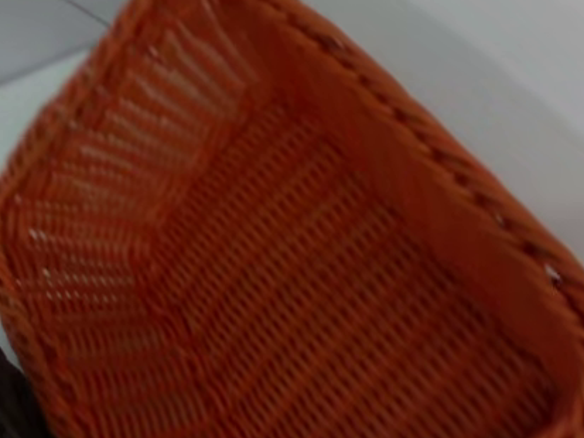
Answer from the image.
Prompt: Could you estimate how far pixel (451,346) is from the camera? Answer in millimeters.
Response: around 367 millimeters

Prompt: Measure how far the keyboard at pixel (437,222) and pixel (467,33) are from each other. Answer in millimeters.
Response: no keyboard in this image

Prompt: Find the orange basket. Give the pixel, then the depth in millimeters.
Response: (306,308), 410 millimeters

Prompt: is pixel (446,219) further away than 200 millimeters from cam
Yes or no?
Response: yes

